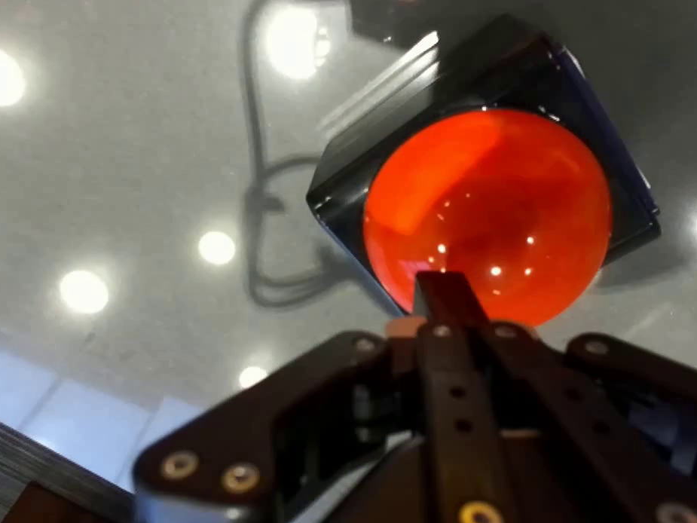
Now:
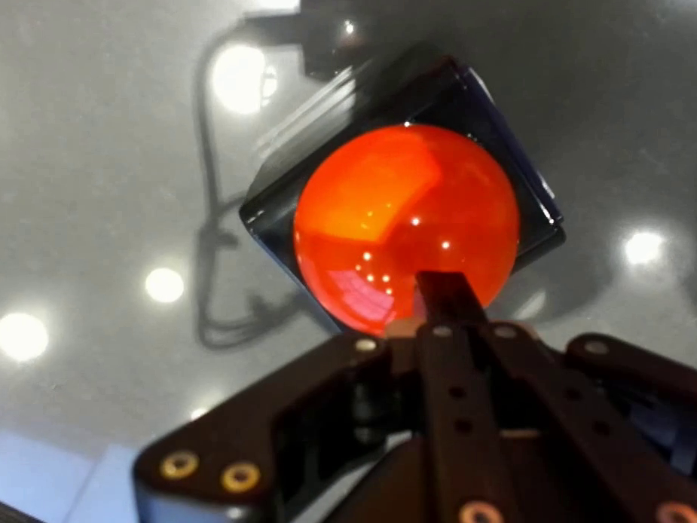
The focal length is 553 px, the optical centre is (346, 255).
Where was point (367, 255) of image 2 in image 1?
[441, 247]
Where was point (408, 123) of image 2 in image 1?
[488, 107]
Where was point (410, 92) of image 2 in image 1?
[493, 74]
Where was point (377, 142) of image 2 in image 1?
[454, 128]
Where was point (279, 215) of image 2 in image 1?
[348, 202]
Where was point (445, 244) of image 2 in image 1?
[528, 239]
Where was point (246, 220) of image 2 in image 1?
[313, 206]
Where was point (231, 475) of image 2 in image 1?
on the gripper
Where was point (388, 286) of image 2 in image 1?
hidden
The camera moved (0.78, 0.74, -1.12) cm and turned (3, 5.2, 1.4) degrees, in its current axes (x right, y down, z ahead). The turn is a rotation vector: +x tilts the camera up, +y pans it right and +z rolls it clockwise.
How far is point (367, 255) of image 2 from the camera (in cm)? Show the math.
Same point in image 1: (441, 247)
Lens distortion: small
Without the rotation = (441, 247) rotated by (-3, -5.2, -1.4) degrees = (390, 274)
Disparity in x = 390 − 367 = 23 px
Pixels from centre = 390 − 346 = 44 px
Depth = (focal length × move right − pixels from centre × move ahead) ÷ disparity = (553 × 0.78 − 44 × (-1.12)) ÷ 23 = (431.34 − (-49.28)) ÷ 23 = 480.62 ÷ 23 = 20.9 cm
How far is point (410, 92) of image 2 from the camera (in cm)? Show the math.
Same point in image 1: (493, 74)
Lens distortion: small
Without the rotation = (493, 74) rotated by (-3, -5.2, -1.4) degrees = (435, 106)
Disparity in x = 435 − 410 = 25 px
Pixels from centre = 435 − 346 = 89 px
Depth = (focal length × move right − pixels from centre × move ahead) ÷ disparity = (553 × 0.78 − 89 × (-1.12)) ÷ 25 = (431.34 − (-99.68)) ÷ 25 = 531.02 ÷ 25 = 21.2 cm
